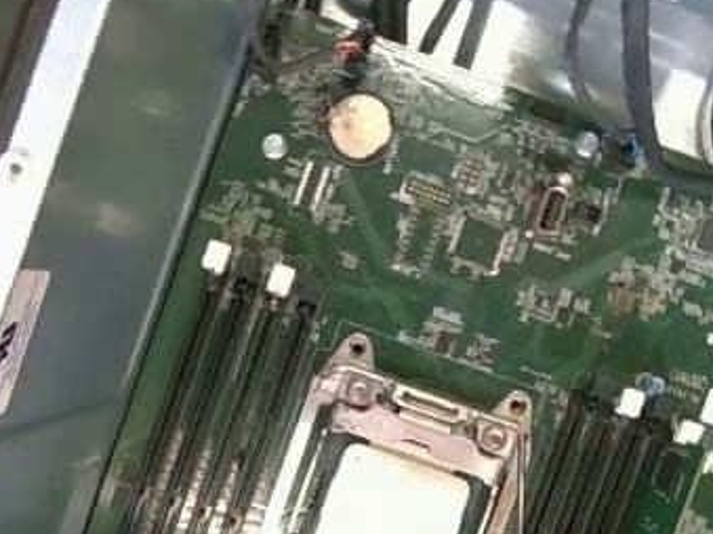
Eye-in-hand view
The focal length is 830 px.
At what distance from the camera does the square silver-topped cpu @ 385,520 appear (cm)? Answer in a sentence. The camera sees the square silver-topped cpu @ 385,520 at a depth of 26.1 centimetres.
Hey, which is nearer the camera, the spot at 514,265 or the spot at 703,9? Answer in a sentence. Between the spot at 514,265 and the spot at 703,9, the one closer to the camera is the spot at 703,9.
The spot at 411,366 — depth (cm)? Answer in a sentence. The distance from the camera to the spot at 411,366 comes out to 27.3 centimetres.
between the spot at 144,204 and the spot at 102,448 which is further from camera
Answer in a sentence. Seen from the camera, of the spot at 144,204 and the spot at 102,448 the further one is the spot at 102,448.
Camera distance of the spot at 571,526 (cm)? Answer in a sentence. Measured from the camera, the spot at 571,526 is 26.7 centimetres away.
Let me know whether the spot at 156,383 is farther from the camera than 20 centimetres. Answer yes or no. yes
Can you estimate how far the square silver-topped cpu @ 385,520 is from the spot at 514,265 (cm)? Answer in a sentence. From the spot at 514,265 to the square silver-topped cpu @ 385,520 it is 9.3 centimetres.
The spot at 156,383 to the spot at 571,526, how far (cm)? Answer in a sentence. A string stretched from the spot at 156,383 to the spot at 571,526 would measure 14.5 centimetres.
